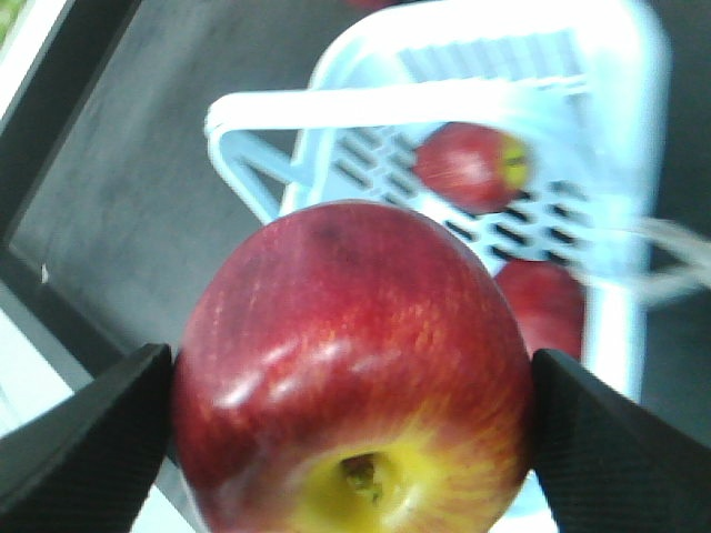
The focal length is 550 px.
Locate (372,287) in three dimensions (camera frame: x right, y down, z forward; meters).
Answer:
(0.002, 0.006, 0.099)

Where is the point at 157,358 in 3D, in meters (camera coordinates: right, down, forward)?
(-0.040, 0.020, 0.106)

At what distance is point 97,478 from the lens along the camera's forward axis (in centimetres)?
8.5

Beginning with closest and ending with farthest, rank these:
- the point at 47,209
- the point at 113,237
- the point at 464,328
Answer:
the point at 464,328 < the point at 113,237 < the point at 47,209

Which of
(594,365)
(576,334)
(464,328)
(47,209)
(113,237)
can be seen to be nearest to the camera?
(464,328)

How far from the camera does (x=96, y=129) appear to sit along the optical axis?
0.757 metres

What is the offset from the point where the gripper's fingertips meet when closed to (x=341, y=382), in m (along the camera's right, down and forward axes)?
(-0.003, -0.009, -0.029)

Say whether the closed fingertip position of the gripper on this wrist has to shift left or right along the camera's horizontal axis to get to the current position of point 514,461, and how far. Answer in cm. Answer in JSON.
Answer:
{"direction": "right", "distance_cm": 3.0}

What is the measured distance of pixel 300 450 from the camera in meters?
0.094

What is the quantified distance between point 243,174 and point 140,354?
199 millimetres

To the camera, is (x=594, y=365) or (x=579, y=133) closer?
(x=579, y=133)

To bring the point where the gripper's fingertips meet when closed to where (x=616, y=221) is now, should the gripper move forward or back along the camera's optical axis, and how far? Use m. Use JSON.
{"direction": "forward", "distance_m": 0.133}

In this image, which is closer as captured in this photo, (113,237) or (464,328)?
(464,328)

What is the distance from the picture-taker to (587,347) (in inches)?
12.50

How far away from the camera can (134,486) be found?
9.9cm

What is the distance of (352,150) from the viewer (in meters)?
0.374

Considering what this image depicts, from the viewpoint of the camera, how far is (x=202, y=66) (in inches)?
27.13

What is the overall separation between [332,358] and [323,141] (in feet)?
0.890

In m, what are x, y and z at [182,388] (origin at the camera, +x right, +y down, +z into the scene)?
(-0.032, 0.024, 0.100)

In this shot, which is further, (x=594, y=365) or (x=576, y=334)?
(x=576, y=334)

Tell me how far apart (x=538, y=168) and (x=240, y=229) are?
0.318m

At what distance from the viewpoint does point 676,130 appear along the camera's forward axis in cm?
39.1

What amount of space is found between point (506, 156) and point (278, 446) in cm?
31.5

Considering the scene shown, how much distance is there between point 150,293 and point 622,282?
1.657 ft

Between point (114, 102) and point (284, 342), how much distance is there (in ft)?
2.529

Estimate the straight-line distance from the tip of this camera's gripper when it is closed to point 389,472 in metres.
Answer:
0.019

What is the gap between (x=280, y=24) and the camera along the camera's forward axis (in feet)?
2.109
